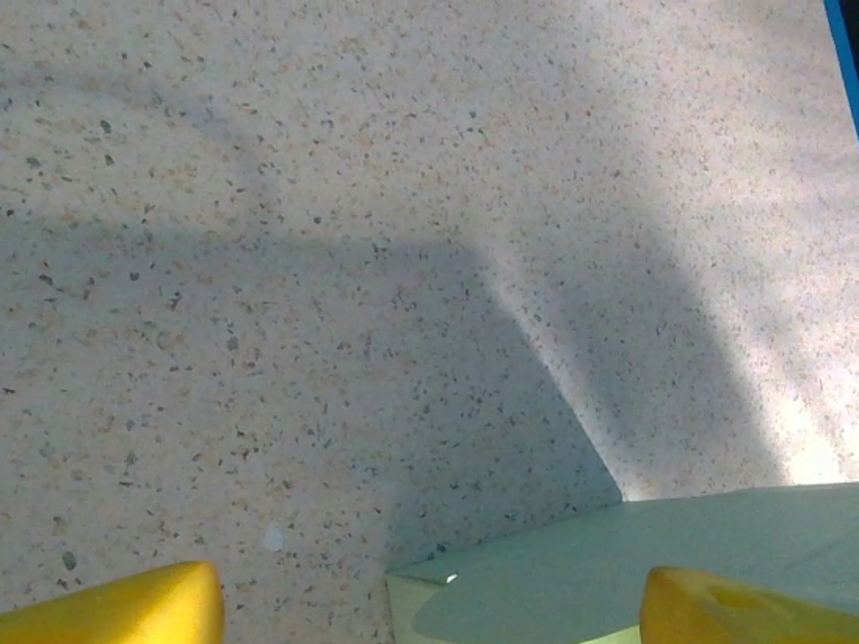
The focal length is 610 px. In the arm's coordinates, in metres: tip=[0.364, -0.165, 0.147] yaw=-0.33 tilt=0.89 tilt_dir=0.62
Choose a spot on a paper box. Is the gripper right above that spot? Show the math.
Paper box: pixel (518, 627)
Going straight down, the gripper lands at: (197, 548)
Error right in the picture ≈ 0.053 m
Error up in the picture ≈ -0.015 m
Picture right, in the arm's axes = (cos(yaw), sin(yaw)) = (cos(-0.33), sin(-0.33)) = (0.946, -0.324)
Picture up, in the arm's axes = (-sin(yaw), cos(yaw)) = (0.324, 0.946)
Move = error right × picture right + error up × picture up = 0.053 × (0.946, -0.324) + (-0.015) × (0.324, 0.946) = (0.045, -0.031) m
New position = tip + move = (0.364, -0.165) + (0.045, -0.031) = (0.409, -0.196) m
Distance to move = √(0.045² + (-0.031)²) = 0.055 m
Lined up (within 0.02 m)? 0.055 ≥ 0.02, so no
